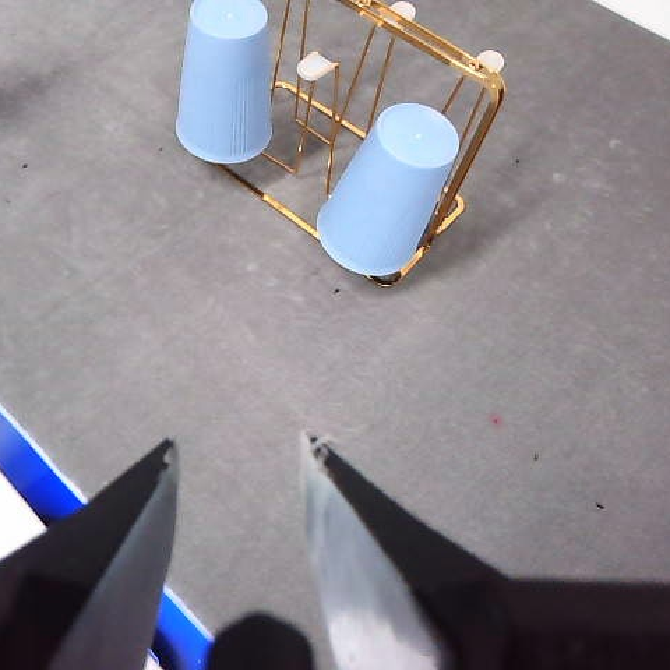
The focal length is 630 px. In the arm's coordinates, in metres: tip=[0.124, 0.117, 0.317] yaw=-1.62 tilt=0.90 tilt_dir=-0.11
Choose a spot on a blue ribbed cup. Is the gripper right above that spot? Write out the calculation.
Blue ribbed cup: pixel (222, 124)
Going straight down, the gripper lands at: (203, 619)
Error right in the image: about -0.005 m (measured in the arm's xy plane; from this camera angle, the point appears right of the landing spot)
Error up in the image: about 0.345 m
Image right, in the arm's axes = (cos(yaw), sin(yaw)) = (cos(-1.62), sin(-1.62)) = (-0.049, -0.999)
Image up, in the arm's axes = (-sin(yaw), cos(yaw)) = (0.999, -0.049)
Move = error right * image right + error up * image up = -0.005 * (-0.049, -0.999) + 0.345 * (0.999, -0.049) = (0.345, -0.012) m
Target = tip + move = (0.124, 0.117) + (0.345, -0.012) = (0.469, 0.105) m
Distance to move = sqrt(0.345^2 + (-0.012)^2) = 0.345 m
Lined up (within 0.02 m)? 0.345 >= 0.02, so no
